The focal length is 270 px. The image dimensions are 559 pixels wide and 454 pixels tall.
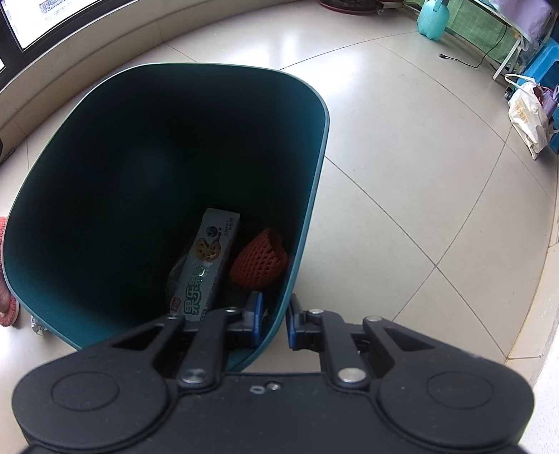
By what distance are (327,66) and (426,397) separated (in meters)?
0.812

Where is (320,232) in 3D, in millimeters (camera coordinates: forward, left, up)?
(446, -70, -9)

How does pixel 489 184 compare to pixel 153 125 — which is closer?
pixel 153 125

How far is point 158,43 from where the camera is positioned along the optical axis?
74.8 cm

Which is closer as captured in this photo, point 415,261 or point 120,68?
point 415,261

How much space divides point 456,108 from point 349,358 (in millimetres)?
905

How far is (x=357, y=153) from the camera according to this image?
1.724 feet

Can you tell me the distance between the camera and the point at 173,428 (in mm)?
39

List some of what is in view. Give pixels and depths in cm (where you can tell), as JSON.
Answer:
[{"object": "teal bin", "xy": [166, 143], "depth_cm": 24.8}, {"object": "long pale box", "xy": [208, 264], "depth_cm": 35.1}, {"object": "orange foam net", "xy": [259, 264]}]

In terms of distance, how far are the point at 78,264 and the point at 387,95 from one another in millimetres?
762

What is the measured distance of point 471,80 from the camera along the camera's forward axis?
776 millimetres

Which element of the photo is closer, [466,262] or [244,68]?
[244,68]

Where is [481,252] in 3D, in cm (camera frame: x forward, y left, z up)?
(44.5, -42.8, -4.9)

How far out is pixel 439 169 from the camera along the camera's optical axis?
0.527m

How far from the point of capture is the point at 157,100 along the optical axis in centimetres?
20.2

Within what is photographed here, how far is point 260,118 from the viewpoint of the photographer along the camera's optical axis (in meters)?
0.203

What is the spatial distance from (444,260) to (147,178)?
49.8cm

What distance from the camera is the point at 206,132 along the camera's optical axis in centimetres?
23.5
